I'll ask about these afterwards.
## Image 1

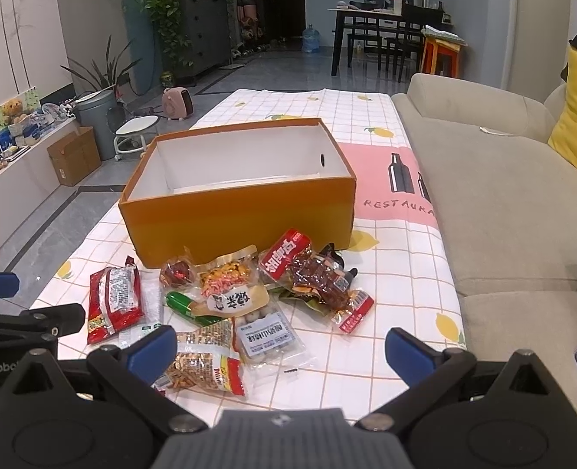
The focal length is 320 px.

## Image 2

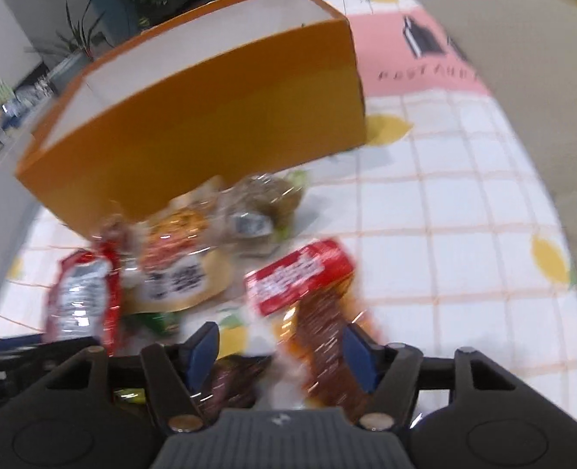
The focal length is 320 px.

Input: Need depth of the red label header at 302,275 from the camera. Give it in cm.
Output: 18.3
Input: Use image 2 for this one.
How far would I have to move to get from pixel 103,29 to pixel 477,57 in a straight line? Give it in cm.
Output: 274.1
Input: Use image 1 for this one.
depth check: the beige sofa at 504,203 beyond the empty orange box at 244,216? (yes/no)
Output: Yes.
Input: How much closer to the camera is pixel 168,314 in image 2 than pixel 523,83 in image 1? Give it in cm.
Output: 165.7
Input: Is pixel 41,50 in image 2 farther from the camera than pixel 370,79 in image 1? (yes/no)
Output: No.
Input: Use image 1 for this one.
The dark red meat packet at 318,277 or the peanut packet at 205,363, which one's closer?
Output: peanut packet
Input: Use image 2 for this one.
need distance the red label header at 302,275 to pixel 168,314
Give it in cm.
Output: 9.2
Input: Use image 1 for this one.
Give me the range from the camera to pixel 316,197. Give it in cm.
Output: 38.1
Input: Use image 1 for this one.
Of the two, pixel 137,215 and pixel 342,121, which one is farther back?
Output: pixel 342,121
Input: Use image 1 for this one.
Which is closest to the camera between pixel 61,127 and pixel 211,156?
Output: pixel 211,156
